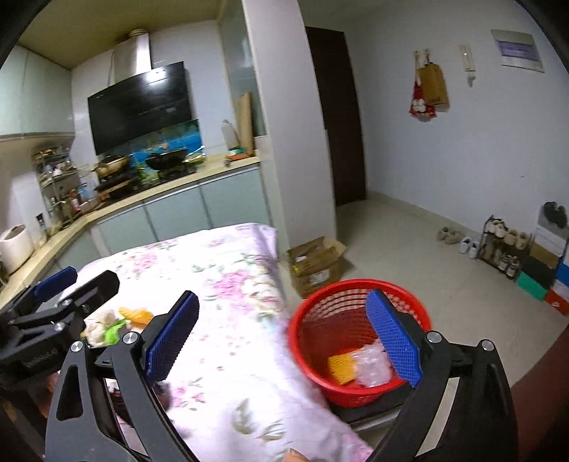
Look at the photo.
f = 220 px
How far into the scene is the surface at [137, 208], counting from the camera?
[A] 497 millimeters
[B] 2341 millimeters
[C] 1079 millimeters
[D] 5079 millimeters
C

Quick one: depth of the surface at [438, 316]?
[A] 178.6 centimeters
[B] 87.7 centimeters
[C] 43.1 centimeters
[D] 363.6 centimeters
B

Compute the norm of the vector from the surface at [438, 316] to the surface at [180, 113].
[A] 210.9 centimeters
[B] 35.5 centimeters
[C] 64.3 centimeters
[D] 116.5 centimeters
A

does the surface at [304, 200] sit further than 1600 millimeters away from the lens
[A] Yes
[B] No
B

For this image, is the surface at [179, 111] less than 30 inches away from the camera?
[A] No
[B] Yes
A

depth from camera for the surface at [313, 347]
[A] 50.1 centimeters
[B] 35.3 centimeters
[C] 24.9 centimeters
B

